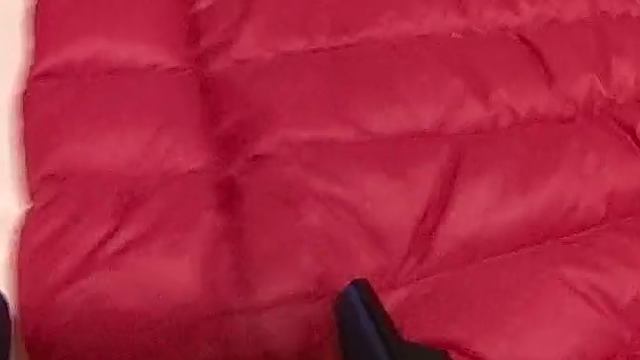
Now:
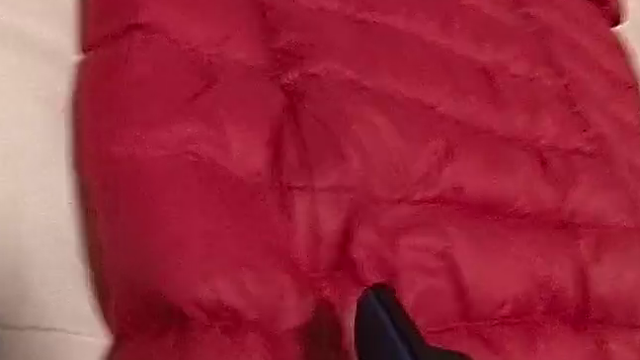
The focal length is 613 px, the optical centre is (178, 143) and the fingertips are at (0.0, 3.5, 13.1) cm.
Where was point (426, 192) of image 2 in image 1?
[420, 261]
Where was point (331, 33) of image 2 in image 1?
[291, 85]
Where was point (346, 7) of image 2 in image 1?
[314, 40]
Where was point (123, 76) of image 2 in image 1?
[35, 239]
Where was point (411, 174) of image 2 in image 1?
[397, 243]
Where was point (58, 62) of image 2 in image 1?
out of view
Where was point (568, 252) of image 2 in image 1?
out of view
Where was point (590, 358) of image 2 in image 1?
out of view
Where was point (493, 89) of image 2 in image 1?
[537, 58]
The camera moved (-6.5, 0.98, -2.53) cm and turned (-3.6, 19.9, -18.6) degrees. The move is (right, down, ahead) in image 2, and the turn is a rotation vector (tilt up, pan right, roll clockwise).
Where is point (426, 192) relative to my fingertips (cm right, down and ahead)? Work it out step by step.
Same point in image 1: (420, 261)
Lens distortion: noticeable, but triangulation still works here
Without the rotation = (420, 261) rotated by (3.6, -19.9, 18.6) degrees = (158, 249)
Disparity in x = 158 - 426 = -268 px
Pixels from centre = 158 - 178 = -20 px
Depth = (focal length * move right - pixels from centre * move ahead) / disparity = (613 * (-6.5) - (-20) * (-2.53)) / (-268) = (-3984.5 - 50.6) / (-268) = -4035.1 / (-268) = 15.1 cm
Right of the camera: about 6.5 cm
Down from the camera: about 1.3 cm
Offset = (right, down, depth) - fingertips = (6.5, 1.3, 15.1) - (0.0, 3.5, 13.1) = (6.5, -2.2, 2.0) cm
Would closing now pinch that exact spot? no
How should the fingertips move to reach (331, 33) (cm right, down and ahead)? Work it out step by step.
Same point in image 1: (291, 85)
Lens distortion: small
Without the rotation = (291, 85) rotated by (3.6, -19.9, 18.6) degrees = (99, 51)
Disparity in x = 99 - 331 = -232 px
Pixels from centre = 99 - 178 = -79 px
Depth = (focal length * move right - pixels from centre * move ahead) / disparity = (613 * (-6.5) - (-79) * (-2.53)) / (-232) = (-3984.5 - 199.87) / (-232) = -4184.37 / (-232) = 18.0 cm
Right of the camera = (x - centre x) * depth / focal length = (331 - 178) * 18.0 / 613 = 4.5 cm
Down from the camera = (y - centre y) * depth / focal length = (33 - 143) * 18.0 / 613 = -3.2 cm
Offset = (right, down, depth) - fingertips = (4.5, -3.2, 18.0) - (0.0, 3.5, 13.1) = (4.5, -6.7, 4.9) cm
Would closing now pinch that exact spot? no
